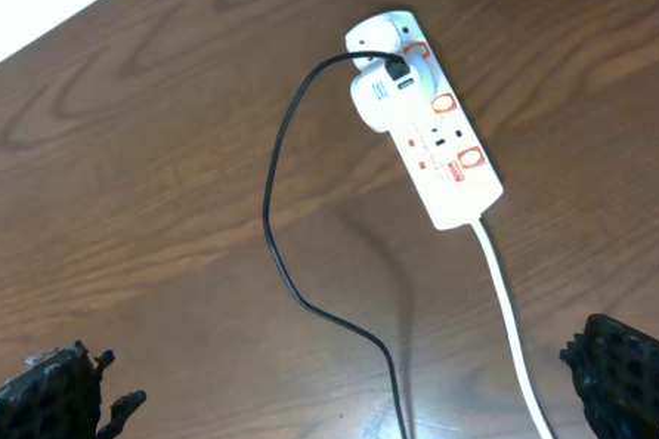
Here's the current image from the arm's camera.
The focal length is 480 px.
Is the white adapter at (407, 102) to the gripper's left or to its right?
=> Right.
Tell me the distance from the camera to the white adapter at (407, 102).
=> 40.0 cm.
